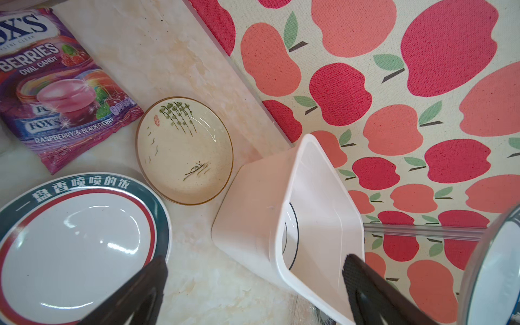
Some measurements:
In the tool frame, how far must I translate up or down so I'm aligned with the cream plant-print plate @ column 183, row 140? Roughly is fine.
Move the gripper 3 cm down.
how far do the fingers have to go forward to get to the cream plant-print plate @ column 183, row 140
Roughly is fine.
25 cm in the pointing direction.
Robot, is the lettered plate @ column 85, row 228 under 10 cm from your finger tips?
Nope
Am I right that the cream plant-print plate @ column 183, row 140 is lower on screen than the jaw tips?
Nope.
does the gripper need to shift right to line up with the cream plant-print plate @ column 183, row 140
Nope
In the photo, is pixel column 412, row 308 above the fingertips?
Nope.
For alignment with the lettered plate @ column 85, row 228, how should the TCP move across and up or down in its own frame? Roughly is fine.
It's 21 cm left and 8 cm down.
